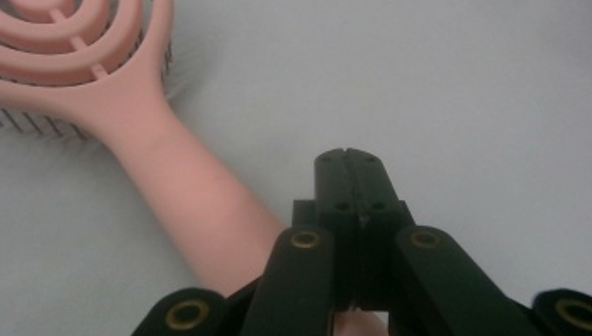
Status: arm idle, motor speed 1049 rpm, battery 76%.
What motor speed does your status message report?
My status message reports a motor speed of 1049 rpm.

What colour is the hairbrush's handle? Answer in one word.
Pink

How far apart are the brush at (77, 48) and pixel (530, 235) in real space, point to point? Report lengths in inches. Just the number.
6.9

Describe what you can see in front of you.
I can see a hairbrush with a vented, ring-patterned head lying on a plain, pale surface. My dark gripper is in the foreground, partly covering the brush's handle. Nothing else is lying on the surface in view.

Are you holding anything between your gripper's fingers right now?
No, my gripper's fingers are closed together with nothing visible between them.

